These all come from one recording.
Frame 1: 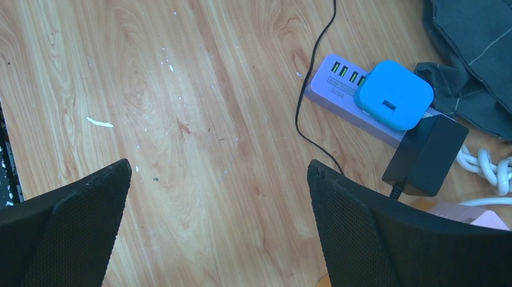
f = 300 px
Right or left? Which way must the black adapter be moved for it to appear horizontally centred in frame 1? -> Left.
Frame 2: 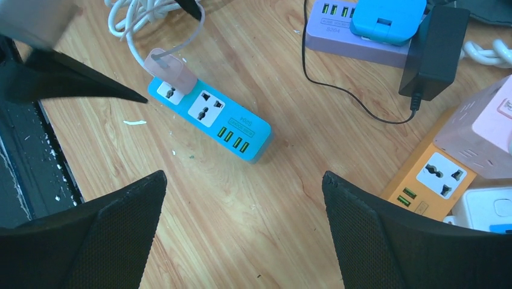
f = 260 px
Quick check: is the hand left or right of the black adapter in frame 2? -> Left.
